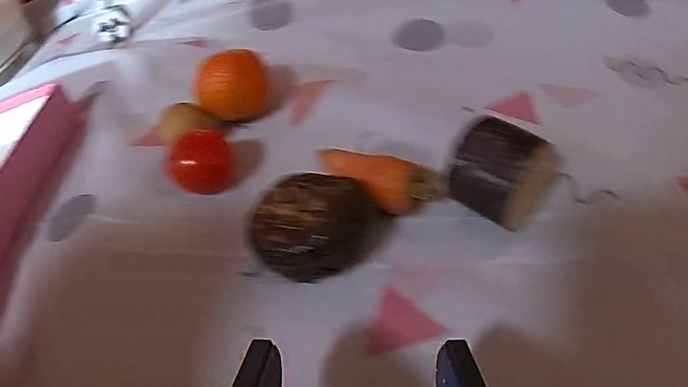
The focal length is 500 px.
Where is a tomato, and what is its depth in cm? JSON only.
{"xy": [201, 161], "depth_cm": 20.1}
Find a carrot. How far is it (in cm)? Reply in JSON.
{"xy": [381, 175], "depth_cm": 18.0}
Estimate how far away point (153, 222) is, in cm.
20.4
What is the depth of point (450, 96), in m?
0.234
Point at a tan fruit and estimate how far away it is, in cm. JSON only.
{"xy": [185, 121], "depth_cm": 22.3}
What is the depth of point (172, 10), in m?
0.381
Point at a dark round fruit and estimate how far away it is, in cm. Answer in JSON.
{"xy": [312, 226], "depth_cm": 16.2}
